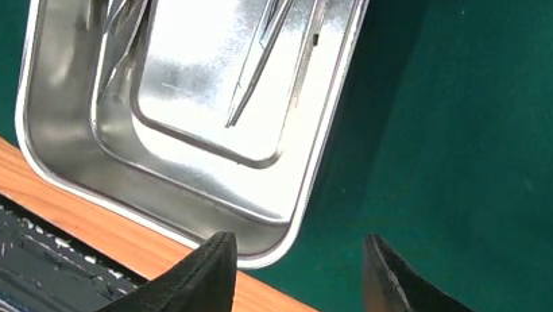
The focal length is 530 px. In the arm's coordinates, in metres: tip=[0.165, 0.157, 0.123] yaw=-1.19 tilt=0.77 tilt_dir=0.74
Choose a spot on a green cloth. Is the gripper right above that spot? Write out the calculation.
Green cloth: at (544, 137)
Spot straight below the gripper: (378, 187)
Offset right in the image ≈ 0.072 m
Offset up in the image ≈ 0.027 m
Image right, in the arm's axes = (cos(yaw), sin(yaw)) = (cos(-1.19), sin(-1.19)) = (0.372, -0.928)
Image up, in the arm's axes = (-sin(yaw), cos(yaw)) = (0.928, 0.372)
Move = offset right · image right + offset up · image up = 0.072 · (0.372, -0.928) + 0.027 · (0.928, 0.372) = (0.052, -0.057) m
Goal = tip + move = (0.165, 0.157) + (0.052, -0.057) = (0.217, 0.100) m
Length of the move = √(0.052² + (-0.057)²) = 0.077 m
Lined up (within 0.02 m)? 0.077 ≥ 0.02, so no
